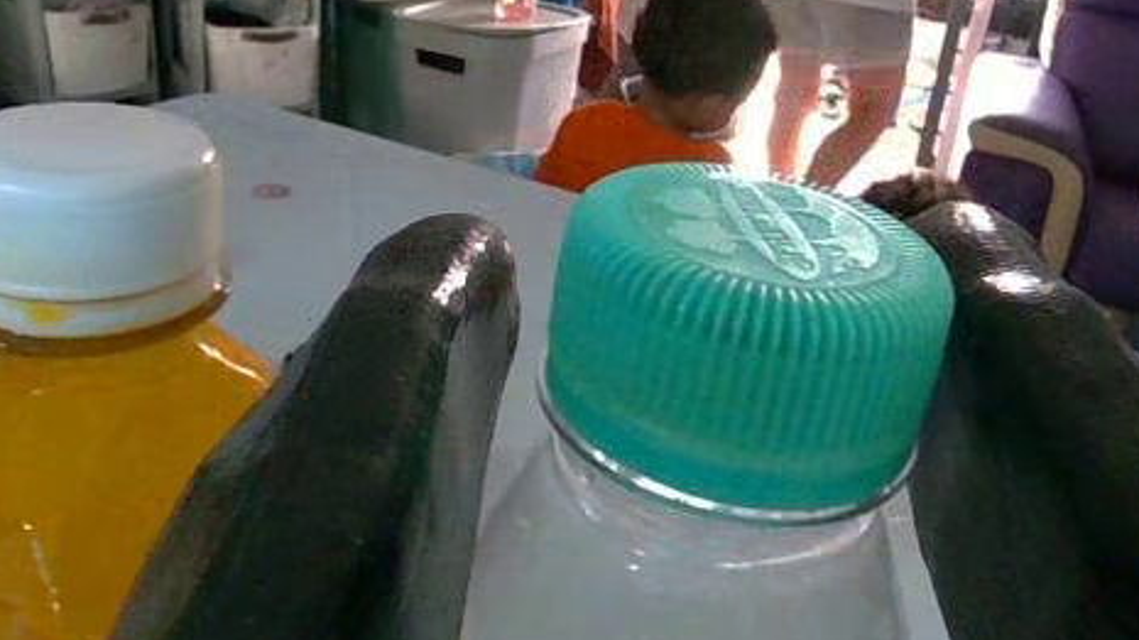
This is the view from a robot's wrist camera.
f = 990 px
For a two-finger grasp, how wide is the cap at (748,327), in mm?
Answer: 31 mm
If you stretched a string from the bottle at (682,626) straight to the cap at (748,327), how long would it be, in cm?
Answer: 3 cm
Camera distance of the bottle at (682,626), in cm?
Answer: 8 cm
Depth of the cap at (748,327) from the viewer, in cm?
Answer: 7 cm
